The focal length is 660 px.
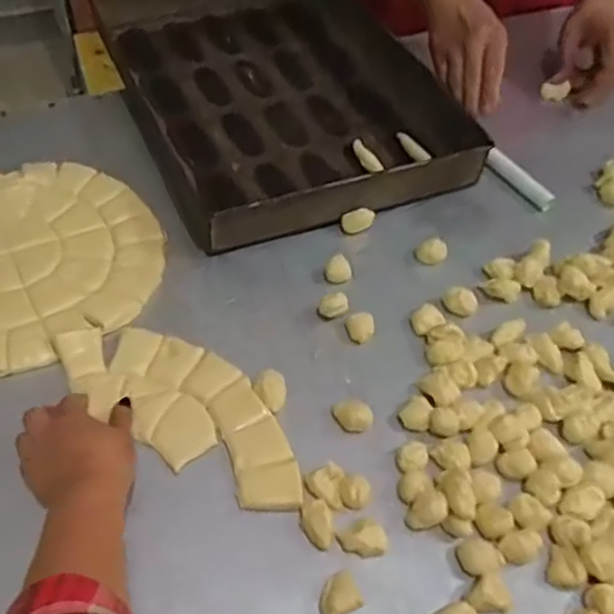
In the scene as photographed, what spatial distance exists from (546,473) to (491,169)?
41.3cm

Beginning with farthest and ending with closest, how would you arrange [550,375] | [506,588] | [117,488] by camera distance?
[550,375], [506,588], [117,488]

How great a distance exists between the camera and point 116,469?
48.2 cm

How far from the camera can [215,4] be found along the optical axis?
1149 mm

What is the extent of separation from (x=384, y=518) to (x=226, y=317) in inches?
10.50

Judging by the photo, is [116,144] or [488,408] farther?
[116,144]

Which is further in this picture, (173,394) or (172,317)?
(172,317)

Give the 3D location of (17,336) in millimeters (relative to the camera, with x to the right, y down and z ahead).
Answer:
(-287, 29, 638)

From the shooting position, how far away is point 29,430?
1.782ft

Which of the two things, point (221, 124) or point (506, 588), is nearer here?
point (506, 588)

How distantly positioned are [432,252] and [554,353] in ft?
0.56

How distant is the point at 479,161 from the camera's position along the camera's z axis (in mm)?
815

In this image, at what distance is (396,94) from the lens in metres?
0.90

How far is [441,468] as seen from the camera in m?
0.59

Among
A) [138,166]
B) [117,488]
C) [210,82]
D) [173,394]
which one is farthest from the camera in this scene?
[210,82]

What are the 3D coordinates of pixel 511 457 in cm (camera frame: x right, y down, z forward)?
(18.4, 13.7, 59.9)

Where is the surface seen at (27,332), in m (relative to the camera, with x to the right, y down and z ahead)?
(-0.278, 0.026, 0.642)

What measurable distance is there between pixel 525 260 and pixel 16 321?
1.773 feet

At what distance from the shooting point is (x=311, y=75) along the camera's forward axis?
38.18 inches

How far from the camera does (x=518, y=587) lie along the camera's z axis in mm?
527

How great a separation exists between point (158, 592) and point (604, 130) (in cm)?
79.7

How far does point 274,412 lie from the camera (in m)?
0.62

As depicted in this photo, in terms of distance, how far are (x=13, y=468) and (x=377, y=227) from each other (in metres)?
0.47
